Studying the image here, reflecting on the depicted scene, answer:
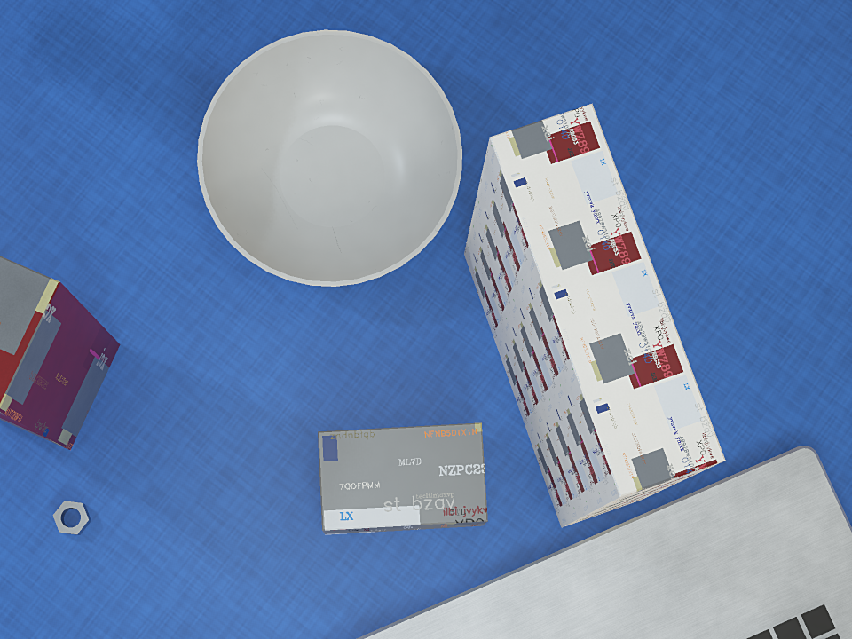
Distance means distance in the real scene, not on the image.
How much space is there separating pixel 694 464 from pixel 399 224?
340 millimetres

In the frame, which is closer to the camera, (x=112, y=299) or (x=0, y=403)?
(x=0, y=403)

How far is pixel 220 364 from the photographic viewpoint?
3.557ft

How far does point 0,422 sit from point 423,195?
30.0 cm

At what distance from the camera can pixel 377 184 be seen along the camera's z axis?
110.2cm

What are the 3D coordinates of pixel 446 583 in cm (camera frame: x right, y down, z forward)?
(1.3, 16.3, 106.4)

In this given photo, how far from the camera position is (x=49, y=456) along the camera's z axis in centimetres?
107.1

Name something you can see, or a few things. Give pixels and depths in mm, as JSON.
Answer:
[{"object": "nut", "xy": [62, 512], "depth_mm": 1056}, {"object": "box", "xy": [583, 320], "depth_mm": 818}]

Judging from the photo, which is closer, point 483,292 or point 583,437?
point 583,437

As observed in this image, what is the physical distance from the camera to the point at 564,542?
1.070 m

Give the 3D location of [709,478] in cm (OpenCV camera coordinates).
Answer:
(17.8, 10.0, 107.9)

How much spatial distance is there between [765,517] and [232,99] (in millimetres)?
420

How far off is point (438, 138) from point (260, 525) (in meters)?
0.266

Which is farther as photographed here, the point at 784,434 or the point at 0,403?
the point at 784,434

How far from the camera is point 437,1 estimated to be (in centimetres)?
112.9

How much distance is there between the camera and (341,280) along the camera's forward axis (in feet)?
3.434

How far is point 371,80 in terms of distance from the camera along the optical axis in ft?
3.591

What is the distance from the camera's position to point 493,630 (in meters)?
1.048
